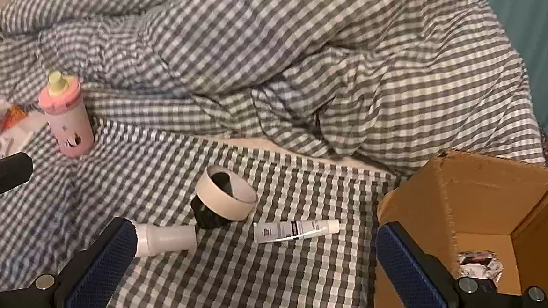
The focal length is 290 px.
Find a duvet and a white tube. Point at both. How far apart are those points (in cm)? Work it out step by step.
Duvet: pixel (258, 34), depth ≈ 40.0 cm
White tube: pixel (296, 229), depth ≈ 36.9 cm
Gap in the image plane ≈ 27.6 cm
Depth gap = 40.0 - 36.9 = 3.1 cm
Total distance = √(gap in the image plane² + depth gap²) = √(27.6² + 3.1²) = 27.8 cm
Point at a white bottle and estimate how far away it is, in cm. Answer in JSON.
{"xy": [165, 237], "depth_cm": 33.0}
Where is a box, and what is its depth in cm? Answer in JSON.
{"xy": [492, 211], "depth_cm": 30.6}
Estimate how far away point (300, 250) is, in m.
0.351
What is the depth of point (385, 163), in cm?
42.6
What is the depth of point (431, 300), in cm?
6.4
